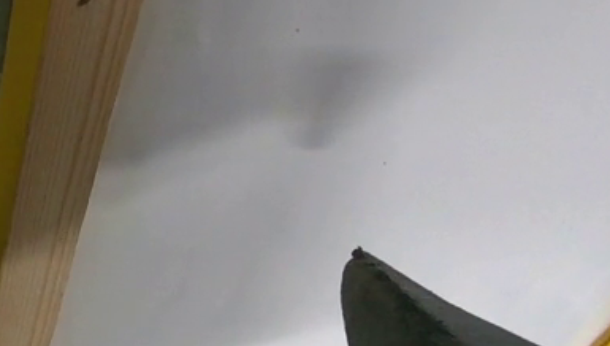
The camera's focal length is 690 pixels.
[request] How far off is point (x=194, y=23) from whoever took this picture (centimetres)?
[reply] 13.5 cm
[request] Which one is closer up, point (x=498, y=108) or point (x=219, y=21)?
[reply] Point (x=219, y=21)
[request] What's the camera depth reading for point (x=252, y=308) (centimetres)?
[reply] 21.2 cm
